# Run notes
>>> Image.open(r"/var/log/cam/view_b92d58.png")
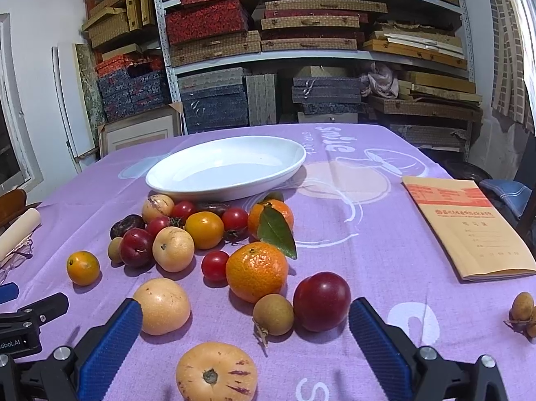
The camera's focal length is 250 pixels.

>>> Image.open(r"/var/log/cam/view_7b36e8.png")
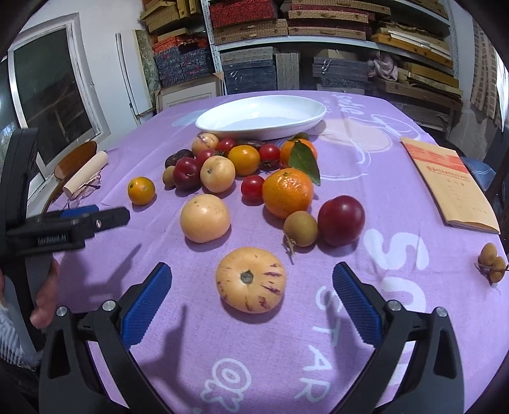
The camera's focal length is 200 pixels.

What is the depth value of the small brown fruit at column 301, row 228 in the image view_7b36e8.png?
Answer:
Depth: 14.9 centimetres.
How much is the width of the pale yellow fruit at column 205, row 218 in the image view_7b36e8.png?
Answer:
Approximately 4.4 centimetres.
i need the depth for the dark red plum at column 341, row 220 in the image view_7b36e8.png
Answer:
I'd say 13.5 centimetres.
